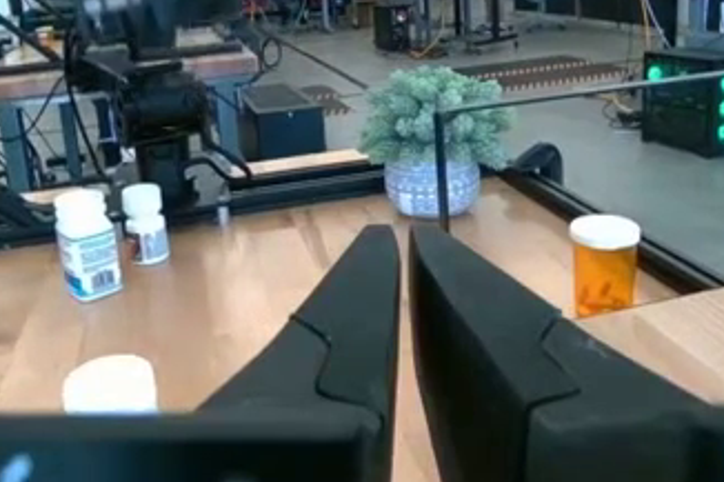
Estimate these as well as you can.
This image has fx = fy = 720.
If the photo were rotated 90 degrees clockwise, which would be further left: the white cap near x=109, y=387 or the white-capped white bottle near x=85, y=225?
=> the white cap
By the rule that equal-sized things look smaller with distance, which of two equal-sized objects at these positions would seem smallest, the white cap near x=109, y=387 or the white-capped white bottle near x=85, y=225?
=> the white-capped white bottle
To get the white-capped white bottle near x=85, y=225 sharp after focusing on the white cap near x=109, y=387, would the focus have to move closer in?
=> no
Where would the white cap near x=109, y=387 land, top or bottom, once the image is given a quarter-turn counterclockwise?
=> bottom
